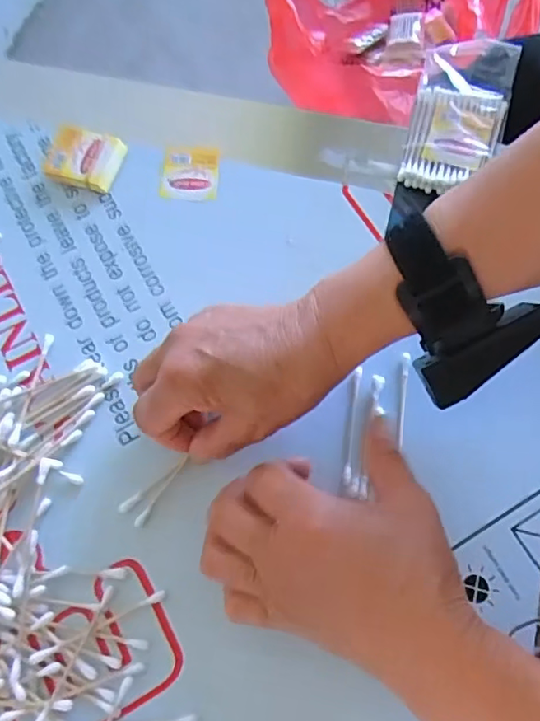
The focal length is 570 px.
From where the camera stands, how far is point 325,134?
41.2cm

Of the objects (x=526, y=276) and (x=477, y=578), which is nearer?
(x=526, y=276)

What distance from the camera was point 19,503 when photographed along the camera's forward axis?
34.7cm

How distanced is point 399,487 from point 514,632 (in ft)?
0.351

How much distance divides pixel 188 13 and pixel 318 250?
43.44 inches

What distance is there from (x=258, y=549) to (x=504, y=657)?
0.116 m

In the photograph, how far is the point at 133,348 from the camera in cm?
37.2

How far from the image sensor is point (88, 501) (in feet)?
1.111

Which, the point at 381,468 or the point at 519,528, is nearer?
the point at 381,468

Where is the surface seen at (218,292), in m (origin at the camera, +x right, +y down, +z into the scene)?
(-0.033, -0.044, 0.379)

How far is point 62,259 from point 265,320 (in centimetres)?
18.0

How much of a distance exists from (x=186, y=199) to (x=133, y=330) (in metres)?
0.101

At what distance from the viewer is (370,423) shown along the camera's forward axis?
0.973ft

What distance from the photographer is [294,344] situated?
0.908 ft

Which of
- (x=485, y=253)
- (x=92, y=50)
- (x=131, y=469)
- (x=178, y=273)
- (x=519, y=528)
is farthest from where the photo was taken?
(x=92, y=50)

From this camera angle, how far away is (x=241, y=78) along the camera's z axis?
131.7 cm

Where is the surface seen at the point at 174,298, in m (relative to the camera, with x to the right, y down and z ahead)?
(-0.061, -0.040, 0.381)

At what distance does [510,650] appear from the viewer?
23.1cm

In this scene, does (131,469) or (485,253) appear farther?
(131,469)

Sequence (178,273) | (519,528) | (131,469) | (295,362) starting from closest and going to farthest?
(295,362) < (519,528) < (131,469) < (178,273)

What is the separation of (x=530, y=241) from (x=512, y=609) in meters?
0.192

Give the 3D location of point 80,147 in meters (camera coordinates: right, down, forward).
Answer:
(-0.133, -0.150, 0.419)

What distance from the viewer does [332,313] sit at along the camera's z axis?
0.904ft
